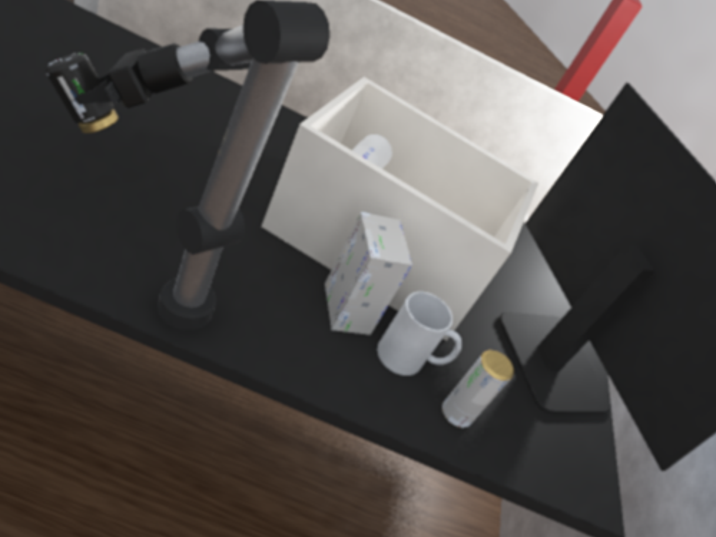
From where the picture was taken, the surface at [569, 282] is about 115.4 centimeters away.
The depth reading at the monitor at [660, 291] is 96.8 centimeters.
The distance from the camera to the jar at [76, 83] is 96.1 centimeters.
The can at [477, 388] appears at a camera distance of 92.8 centimeters.
